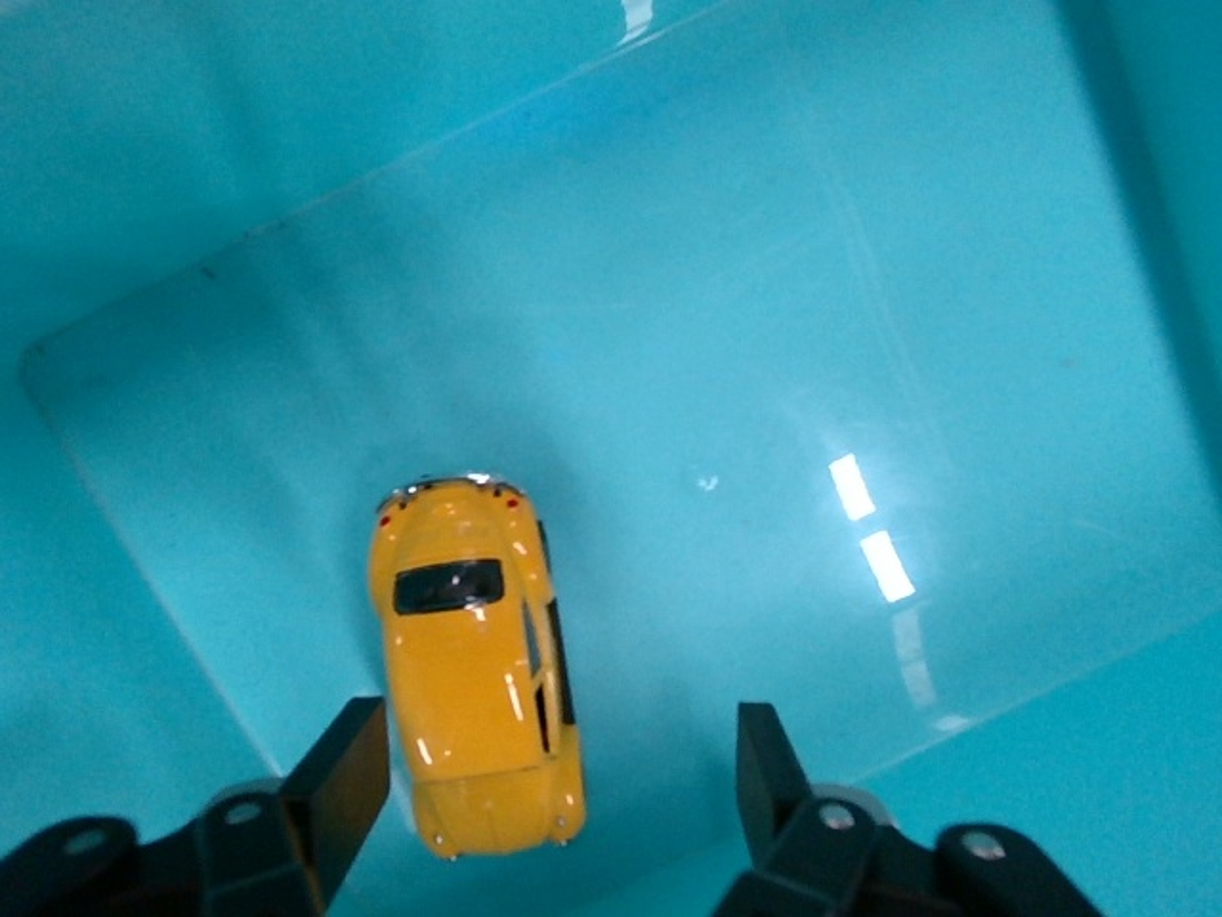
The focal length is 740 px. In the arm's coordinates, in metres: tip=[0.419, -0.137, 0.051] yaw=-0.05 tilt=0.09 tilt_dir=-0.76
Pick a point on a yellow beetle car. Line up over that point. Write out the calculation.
Yellow beetle car: pixel (472, 669)
Spot straight below the gripper: (565, 677)
Error right in the image: about -0.021 m
Error up in the image: about 0.009 m
Image right, in the arm's axes = (cos(yaw), sin(yaw)) = (cos(-0.05), sin(-0.05)) = (0.999, -0.050)
Image up, in the arm's axes = (-sin(yaw), cos(yaw)) = (0.050, 0.999)
Move = error right * image right + error up * image up = -0.021 * (0.999, -0.050) + 0.009 * (0.050, 0.999) = (-0.021, 0.010) m
New position = tip + move = (0.419, -0.137) + (-0.021, 0.010) = (0.398, -0.127) m
Distance to move = sqrt((-0.021)^2 + 0.010^2) = 0.023 m
Already lined up (within 0.02 m)? 0.023 >= 0.02, so no
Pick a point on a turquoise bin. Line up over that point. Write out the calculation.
Turquoise bin: pixel (174, 115)
Spot straight below the gripper: (565, 677)
Error right in the image: about -0.066 m
Error up in the image: about 0.126 m
Image right, in the arm's axes = (cos(yaw), sin(yaw)) = (cos(-0.05), sin(-0.05)) = (0.999, -0.050)
Image up, in the arm's axes = (-sin(yaw), cos(yaw)) = (0.050, 0.999)
Move = error right * image right + error up * image up = -0.066 * (0.999, -0.050) + 0.126 * (0.050, 0.999) = (-0.060, 0.129) m
New position = tip + move = (0.419, -0.137) + (-0.060, 0.129) = (0.359, -0.008) m
Distance to move = sqrt((-0.060)^2 + 0.129^2) = 0.142 m
Already lined up (within 0.02 m)? 0.142 >= 0.02, so no
